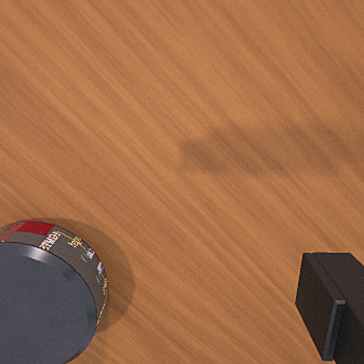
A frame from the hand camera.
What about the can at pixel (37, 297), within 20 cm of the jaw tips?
Yes.
